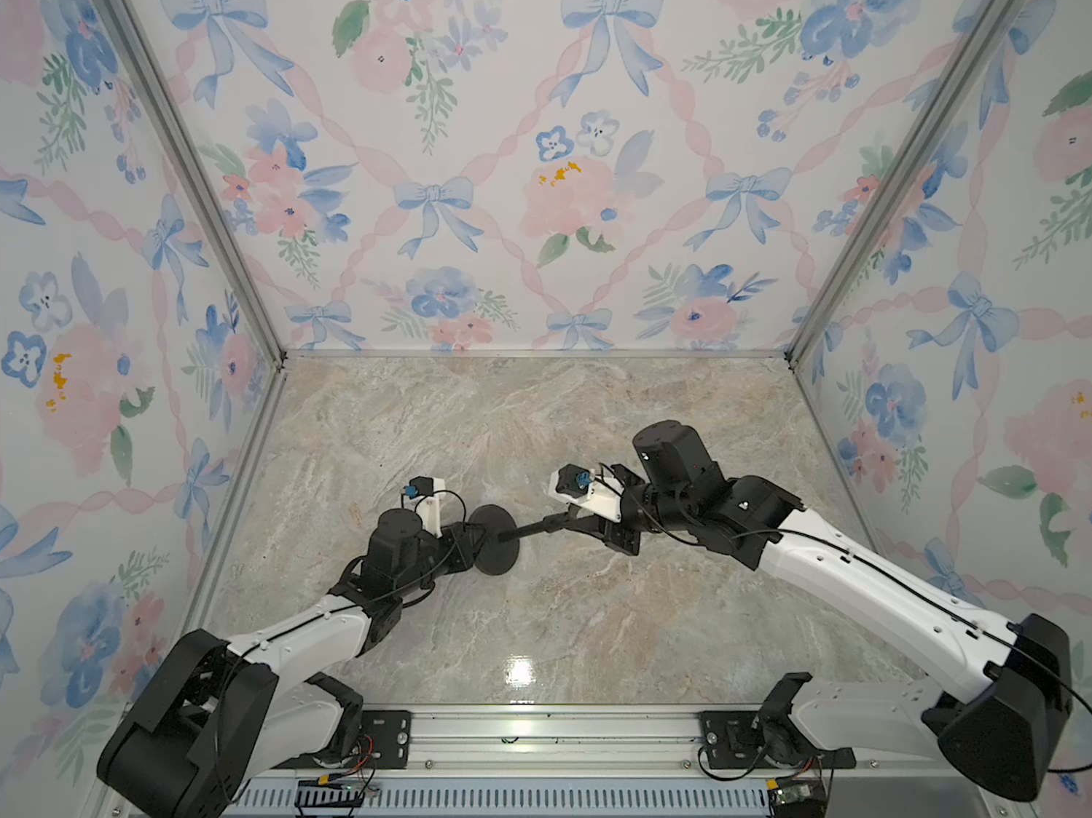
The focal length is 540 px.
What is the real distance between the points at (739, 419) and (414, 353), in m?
0.721
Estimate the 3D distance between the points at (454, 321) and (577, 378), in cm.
29.9
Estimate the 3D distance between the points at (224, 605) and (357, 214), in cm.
71.5
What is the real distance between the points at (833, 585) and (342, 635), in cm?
47.8
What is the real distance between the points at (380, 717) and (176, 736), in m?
0.386
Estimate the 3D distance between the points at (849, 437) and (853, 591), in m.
0.738
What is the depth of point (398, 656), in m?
0.830
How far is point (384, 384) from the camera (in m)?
1.180
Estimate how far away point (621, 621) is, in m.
0.864
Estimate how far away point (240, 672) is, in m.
0.467
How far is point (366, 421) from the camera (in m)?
1.117
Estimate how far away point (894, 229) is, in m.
0.968
